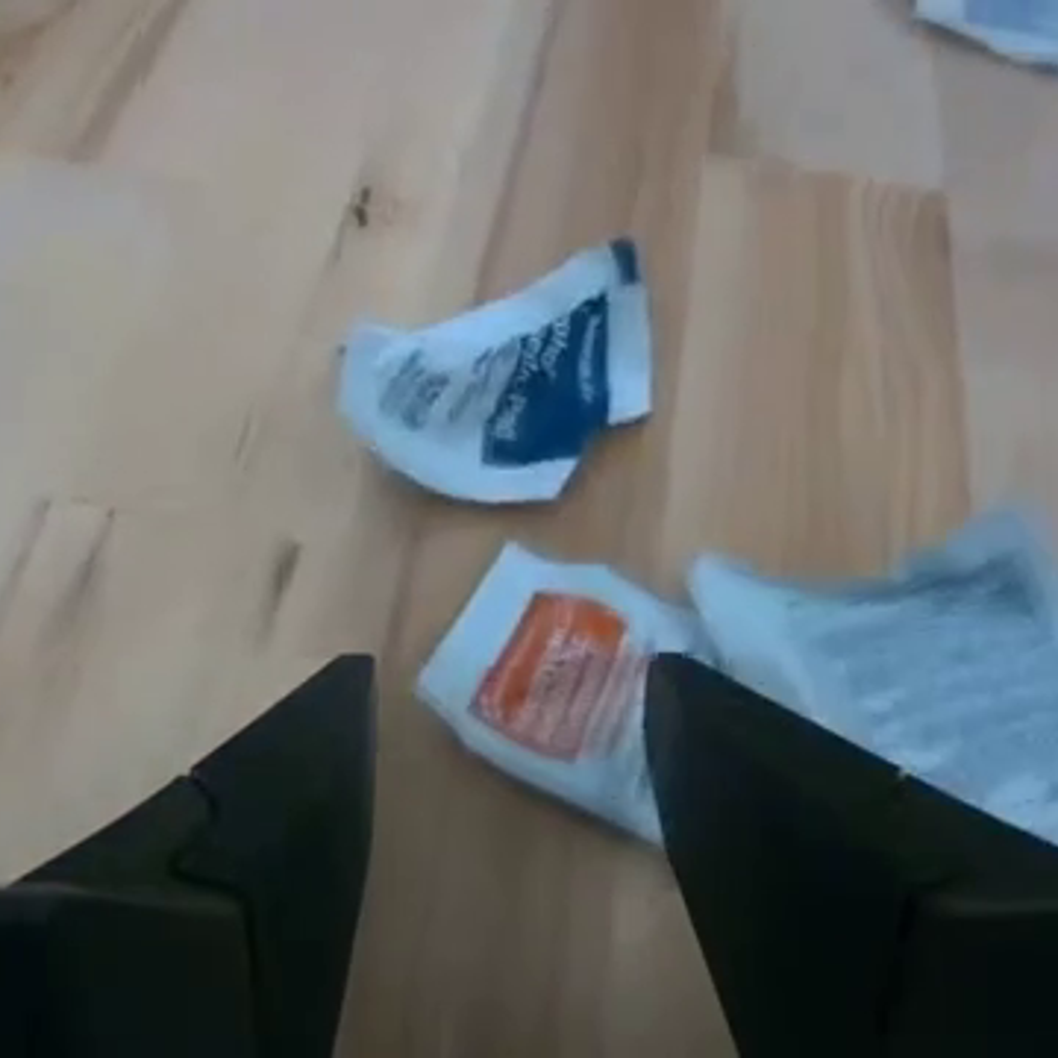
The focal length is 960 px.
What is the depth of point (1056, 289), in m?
0.157
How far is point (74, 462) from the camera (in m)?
0.139
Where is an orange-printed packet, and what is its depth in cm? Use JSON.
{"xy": [548, 674], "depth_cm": 12.1}
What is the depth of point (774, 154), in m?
0.175
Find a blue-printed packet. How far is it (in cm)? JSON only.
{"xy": [501, 371], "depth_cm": 14.3}
